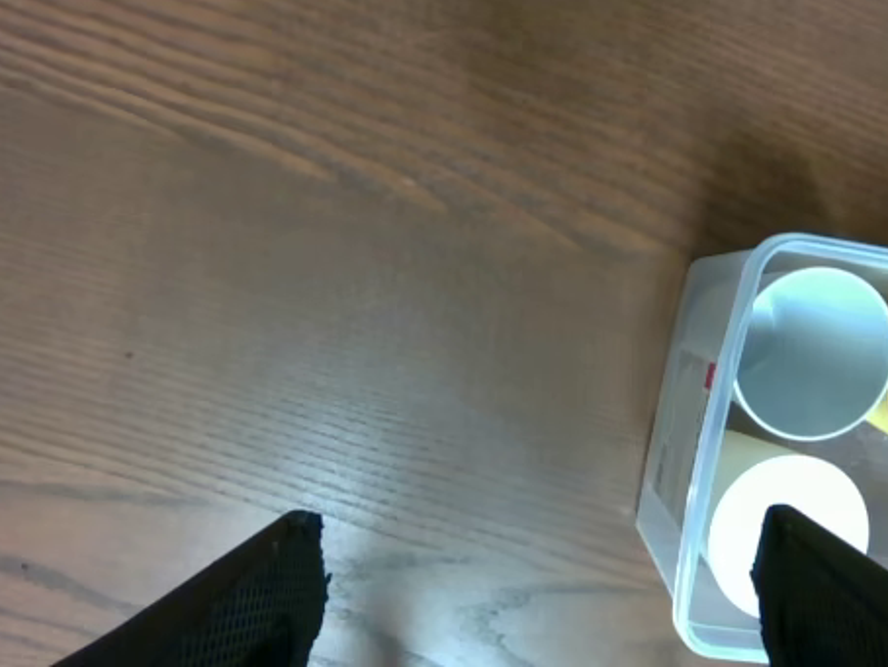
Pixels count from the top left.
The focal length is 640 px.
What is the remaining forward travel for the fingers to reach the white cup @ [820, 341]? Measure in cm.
21.1 centimeters
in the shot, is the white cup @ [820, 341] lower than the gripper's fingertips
No
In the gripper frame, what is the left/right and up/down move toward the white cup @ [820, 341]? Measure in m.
Right: 0.148 meters, then down: 0.080 meters
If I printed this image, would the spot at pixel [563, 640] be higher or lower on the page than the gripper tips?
Lower
